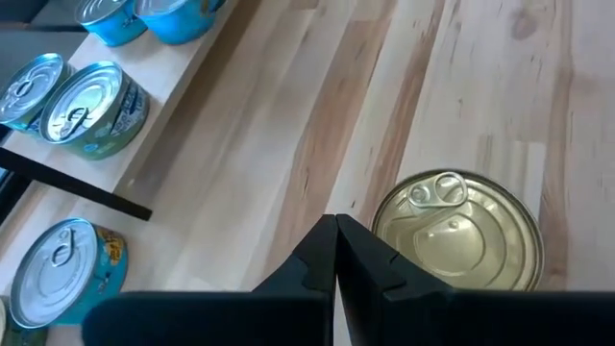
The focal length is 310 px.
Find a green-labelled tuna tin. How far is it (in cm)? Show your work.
Pixel: (94, 111)
Endpoints: (63, 145), (130, 78)
Size in pixels = sqrt((130 - 63)**2 + (145 - 78)**2) = 95 px
Actual size ~ 7.5 cm
Depth = focal length * actual size / size in pixels = 310 * 7.5 / 95 = 24.5 cm
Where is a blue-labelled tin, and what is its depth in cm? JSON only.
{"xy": [71, 272], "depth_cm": 24.1}
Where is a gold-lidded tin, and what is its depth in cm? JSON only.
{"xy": [452, 219], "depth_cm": 19.2}
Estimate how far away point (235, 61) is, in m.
0.342
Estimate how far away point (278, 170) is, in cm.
26.1
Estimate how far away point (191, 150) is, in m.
0.302
